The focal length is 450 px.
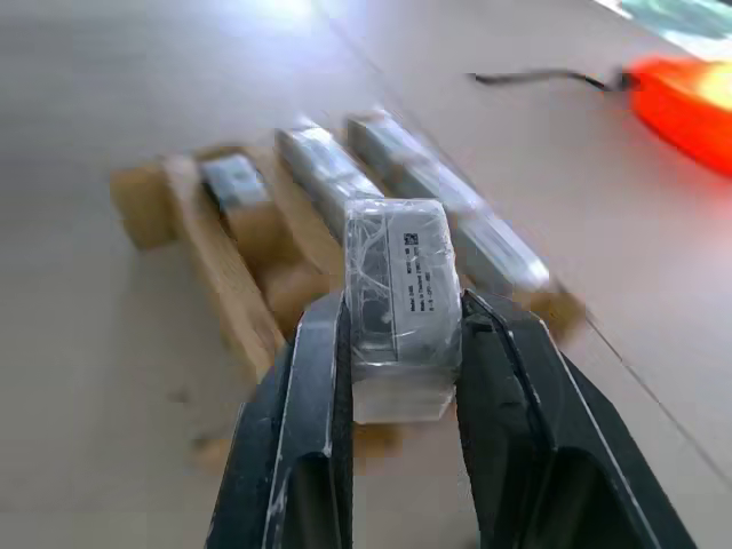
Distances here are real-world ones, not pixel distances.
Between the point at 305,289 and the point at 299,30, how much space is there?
1.073 ft

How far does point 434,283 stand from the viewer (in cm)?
9.4

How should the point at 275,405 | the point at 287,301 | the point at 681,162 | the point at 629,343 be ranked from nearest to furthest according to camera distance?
the point at 275,405
the point at 287,301
the point at 629,343
the point at 681,162

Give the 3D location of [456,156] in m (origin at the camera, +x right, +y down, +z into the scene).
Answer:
(0.065, -0.080, 0.310)

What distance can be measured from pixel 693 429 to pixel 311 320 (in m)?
0.208

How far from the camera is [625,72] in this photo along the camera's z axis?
411 millimetres

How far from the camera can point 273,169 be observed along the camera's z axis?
233mm

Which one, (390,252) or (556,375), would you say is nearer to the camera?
(556,375)

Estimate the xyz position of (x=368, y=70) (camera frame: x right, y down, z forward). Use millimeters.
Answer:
(6, -171, 379)

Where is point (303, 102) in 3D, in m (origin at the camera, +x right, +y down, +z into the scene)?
(-0.043, -0.128, 0.339)

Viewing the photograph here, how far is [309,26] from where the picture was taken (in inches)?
16.62

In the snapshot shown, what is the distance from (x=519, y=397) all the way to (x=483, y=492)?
18mm

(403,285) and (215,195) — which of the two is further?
(215,195)

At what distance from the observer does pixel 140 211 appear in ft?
0.728

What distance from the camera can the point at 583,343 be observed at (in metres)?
0.226

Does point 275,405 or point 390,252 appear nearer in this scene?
point 275,405

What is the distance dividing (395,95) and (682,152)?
0.223 m

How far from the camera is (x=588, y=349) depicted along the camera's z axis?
22.4 cm

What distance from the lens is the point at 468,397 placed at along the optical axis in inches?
3.11

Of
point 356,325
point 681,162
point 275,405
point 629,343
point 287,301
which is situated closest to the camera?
point 275,405

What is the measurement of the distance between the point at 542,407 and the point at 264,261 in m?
0.163

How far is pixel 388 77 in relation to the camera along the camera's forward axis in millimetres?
373

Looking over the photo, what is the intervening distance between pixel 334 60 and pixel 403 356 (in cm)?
36.0
